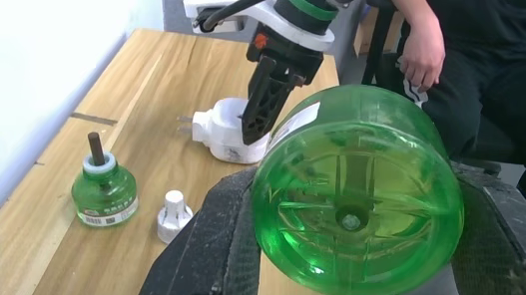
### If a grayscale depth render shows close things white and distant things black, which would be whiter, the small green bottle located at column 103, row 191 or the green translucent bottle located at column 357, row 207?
the green translucent bottle

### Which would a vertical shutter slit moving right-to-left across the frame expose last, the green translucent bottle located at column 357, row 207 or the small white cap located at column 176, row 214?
the small white cap

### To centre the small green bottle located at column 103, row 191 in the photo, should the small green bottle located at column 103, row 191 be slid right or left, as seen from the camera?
right

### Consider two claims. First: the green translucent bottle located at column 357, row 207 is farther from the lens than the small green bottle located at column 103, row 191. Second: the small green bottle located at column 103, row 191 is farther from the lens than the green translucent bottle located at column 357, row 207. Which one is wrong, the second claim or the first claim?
the first claim

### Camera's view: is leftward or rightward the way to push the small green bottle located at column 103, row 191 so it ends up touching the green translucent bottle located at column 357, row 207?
rightward

